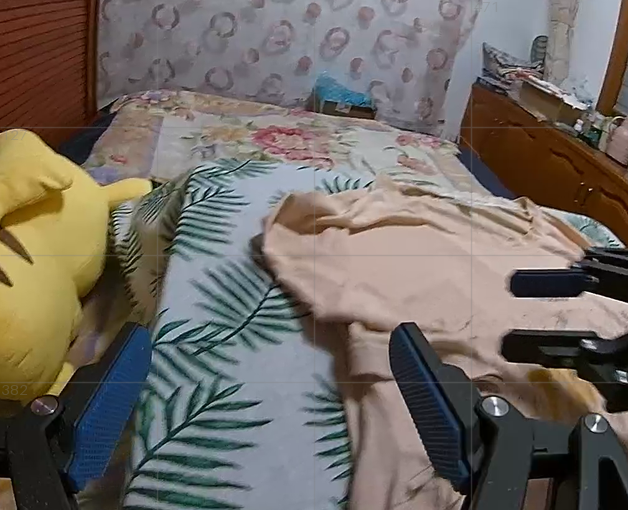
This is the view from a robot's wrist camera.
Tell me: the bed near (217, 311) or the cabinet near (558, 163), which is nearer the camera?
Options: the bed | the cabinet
the bed
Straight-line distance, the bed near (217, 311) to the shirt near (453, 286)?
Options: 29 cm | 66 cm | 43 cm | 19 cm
19 cm
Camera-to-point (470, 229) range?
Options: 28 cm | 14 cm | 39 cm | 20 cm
39 cm
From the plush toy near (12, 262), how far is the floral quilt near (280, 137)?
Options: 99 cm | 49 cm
99 cm
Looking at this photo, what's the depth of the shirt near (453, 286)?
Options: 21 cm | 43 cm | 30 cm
30 cm
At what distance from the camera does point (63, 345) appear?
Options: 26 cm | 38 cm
38 cm
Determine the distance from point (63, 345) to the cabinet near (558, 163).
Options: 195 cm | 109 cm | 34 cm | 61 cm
195 cm
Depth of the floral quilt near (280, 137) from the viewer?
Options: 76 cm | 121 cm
121 cm
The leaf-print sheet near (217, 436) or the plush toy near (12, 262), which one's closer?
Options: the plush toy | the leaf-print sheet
the leaf-print sheet
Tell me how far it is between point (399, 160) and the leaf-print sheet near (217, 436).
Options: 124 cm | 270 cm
124 cm
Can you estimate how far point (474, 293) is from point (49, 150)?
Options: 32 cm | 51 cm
51 cm
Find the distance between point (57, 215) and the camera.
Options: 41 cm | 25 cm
41 cm
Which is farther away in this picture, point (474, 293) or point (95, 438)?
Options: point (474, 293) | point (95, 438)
point (474, 293)
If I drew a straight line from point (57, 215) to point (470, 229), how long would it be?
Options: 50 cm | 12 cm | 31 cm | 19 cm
50 cm
